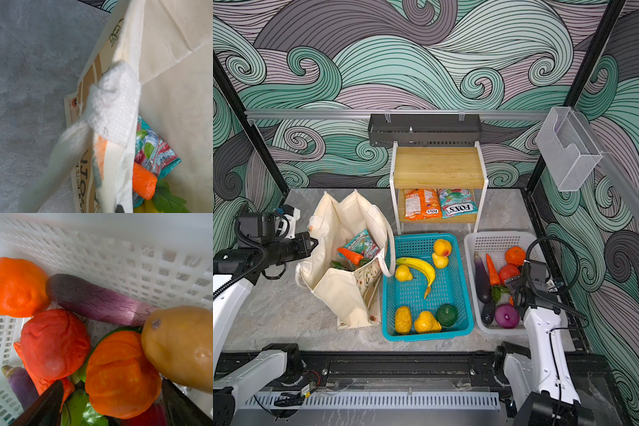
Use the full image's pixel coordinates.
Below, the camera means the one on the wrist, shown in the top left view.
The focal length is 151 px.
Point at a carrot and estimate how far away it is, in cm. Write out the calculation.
Location: (144, 183)
Opposite edges: (135, 192), (149, 171)
Apparent size = sqrt((149 - 135)^2 + (192 - 171)^2) = 25 px
Real size ≈ 3.7 cm
Distance = focal length * real size / apparent size = 151 * 3.7 / 25 = 22.3 cm
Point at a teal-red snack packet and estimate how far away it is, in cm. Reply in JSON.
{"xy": [154, 150], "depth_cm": 26.5}
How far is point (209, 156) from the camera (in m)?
0.241
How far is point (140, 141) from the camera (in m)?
0.261
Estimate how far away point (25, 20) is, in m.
0.359
